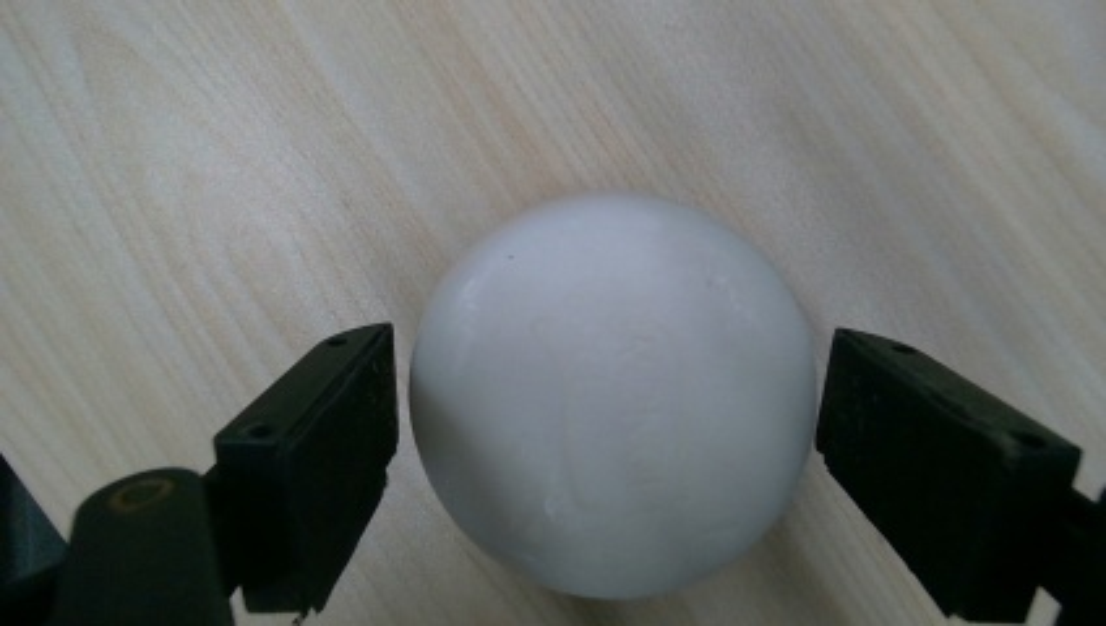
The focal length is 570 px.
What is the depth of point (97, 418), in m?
0.123
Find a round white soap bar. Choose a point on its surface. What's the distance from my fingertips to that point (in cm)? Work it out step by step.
Where the fingertips would meet: at (596, 345), depth ≈ 11.2 cm
Round white soap bar: at (611, 363), depth ≈ 7.1 cm
Ahead = object depth - fingertip depth = 7.1 - 11.2 = -4.1 cm
Right of the fingertips ≈ -0.1 cm
Down from the fingertips ≈ 0.0 cm
Straight-line distance = √(ahead² + right² + down²) = √((-4.1)² + (-0.1)² + 0.0²) = 4.1 cm
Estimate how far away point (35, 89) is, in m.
0.119
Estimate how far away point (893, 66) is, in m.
0.116
